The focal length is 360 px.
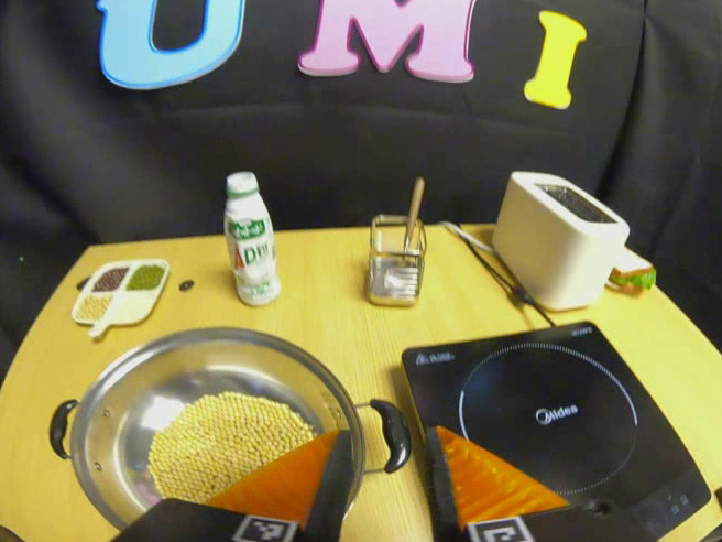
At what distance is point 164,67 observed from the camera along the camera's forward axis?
477 millimetres

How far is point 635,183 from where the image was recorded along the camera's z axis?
0.716 meters

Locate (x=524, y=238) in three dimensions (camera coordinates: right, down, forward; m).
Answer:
(0.254, -0.058, 0.504)

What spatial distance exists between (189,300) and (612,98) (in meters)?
1.103

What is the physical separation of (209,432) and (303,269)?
34.1 centimetres

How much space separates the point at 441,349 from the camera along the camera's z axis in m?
0.350

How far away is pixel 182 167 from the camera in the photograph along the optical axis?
0.624 meters

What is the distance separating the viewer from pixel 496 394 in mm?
294

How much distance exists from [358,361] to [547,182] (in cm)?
45.0

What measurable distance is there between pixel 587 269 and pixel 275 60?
66.0 centimetres

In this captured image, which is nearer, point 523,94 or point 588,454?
point 588,454

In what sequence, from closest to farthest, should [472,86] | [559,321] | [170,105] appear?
[559,321] < [170,105] < [472,86]

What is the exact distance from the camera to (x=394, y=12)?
19.64 inches

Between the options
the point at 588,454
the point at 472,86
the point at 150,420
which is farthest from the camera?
the point at 472,86

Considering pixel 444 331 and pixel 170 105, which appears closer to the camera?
pixel 444 331

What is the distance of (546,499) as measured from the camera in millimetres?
72

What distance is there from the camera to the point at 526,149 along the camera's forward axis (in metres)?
0.727

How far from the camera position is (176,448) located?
277 mm

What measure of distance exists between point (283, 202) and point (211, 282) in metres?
0.272

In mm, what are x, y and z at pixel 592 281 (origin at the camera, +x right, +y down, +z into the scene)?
(324, 16, 417)

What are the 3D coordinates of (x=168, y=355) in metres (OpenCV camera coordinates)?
(-0.207, 0.100, 0.327)

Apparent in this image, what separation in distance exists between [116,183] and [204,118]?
24.2cm

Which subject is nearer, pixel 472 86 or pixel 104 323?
pixel 104 323
